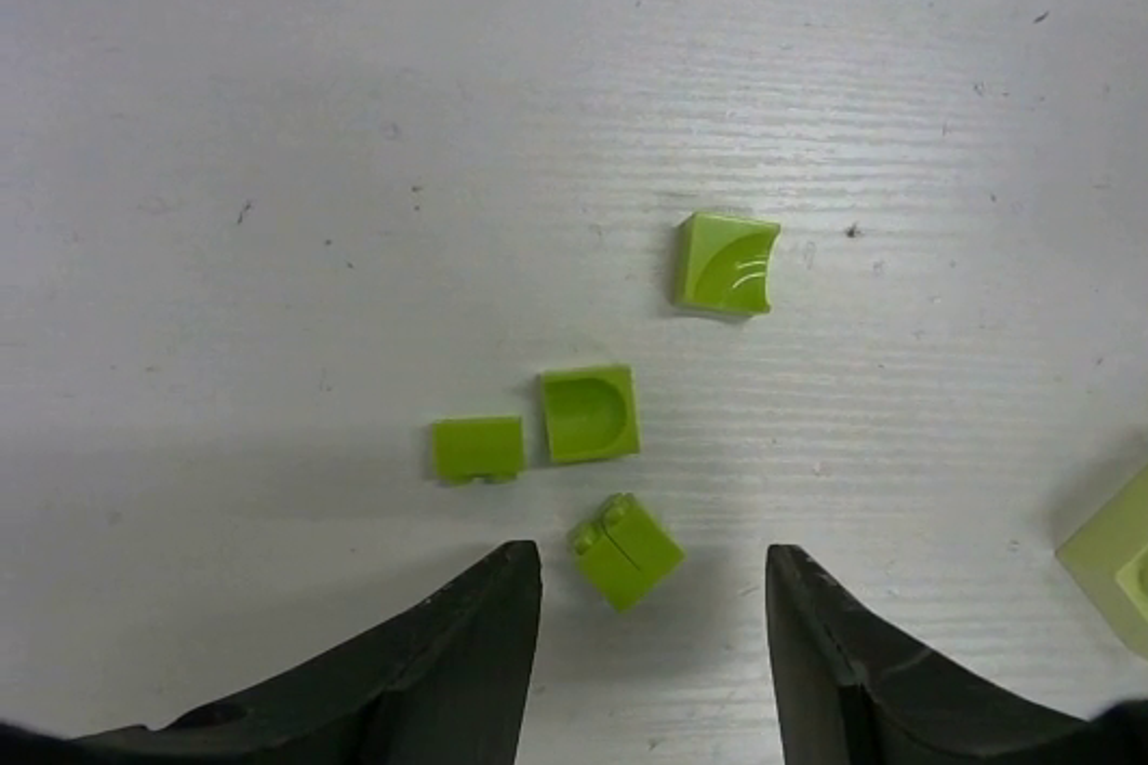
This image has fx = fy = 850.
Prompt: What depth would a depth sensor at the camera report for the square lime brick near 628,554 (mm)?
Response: About 150 mm.

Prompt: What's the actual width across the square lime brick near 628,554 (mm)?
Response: Somewhere near 15 mm.

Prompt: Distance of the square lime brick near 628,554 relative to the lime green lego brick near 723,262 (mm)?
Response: The distance is about 54 mm.

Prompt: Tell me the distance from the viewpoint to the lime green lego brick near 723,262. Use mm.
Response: 150 mm.

